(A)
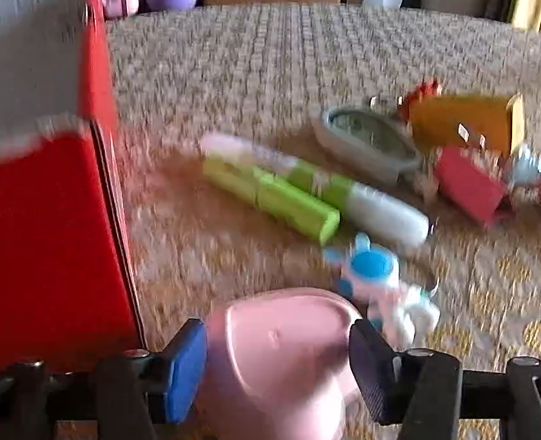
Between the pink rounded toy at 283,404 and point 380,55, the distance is 40 centimeters.
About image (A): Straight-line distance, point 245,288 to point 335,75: 25 centimeters.
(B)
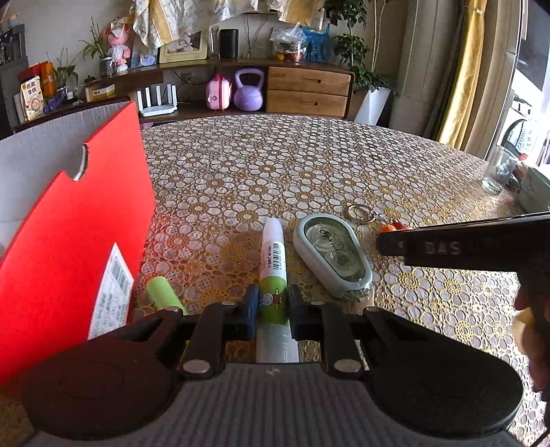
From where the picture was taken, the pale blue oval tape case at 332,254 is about 19 centimeters away.
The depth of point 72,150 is 18 centimeters.
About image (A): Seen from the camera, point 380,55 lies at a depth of 45 centimeters.
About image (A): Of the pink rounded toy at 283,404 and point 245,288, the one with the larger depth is point 245,288.
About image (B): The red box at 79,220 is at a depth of 10 centimeters.
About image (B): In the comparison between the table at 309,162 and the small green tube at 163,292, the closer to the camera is the small green tube.
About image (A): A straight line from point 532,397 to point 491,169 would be 23 centimeters long.
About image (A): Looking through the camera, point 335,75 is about 40 centimeters away.
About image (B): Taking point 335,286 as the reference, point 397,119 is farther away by 137 centimeters.
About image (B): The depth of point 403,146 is 41 centimeters.
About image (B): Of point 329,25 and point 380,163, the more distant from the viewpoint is point 329,25.
